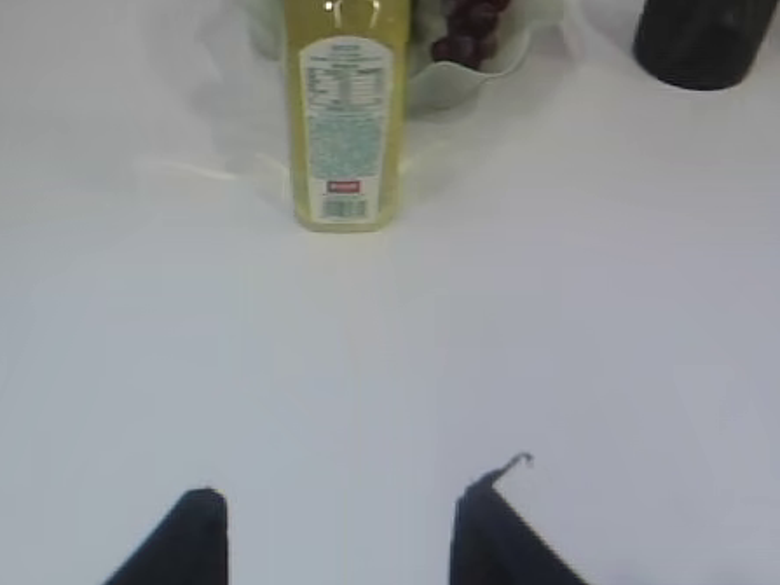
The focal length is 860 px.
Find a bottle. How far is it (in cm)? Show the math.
Position in the image: (344, 98)
Endpoints: (285, 82), (405, 82)
Span in pixels = 405 - 285 = 120 px
True span ≈ 5.9 cm
Distance = focal length * true span / span in pixels = 860 * 5.9 / 120 = 42.3 cm
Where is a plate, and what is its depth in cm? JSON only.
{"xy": [519, 7], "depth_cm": 55.4}
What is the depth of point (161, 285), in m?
0.466
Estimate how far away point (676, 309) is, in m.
0.458
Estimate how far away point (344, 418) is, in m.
0.413
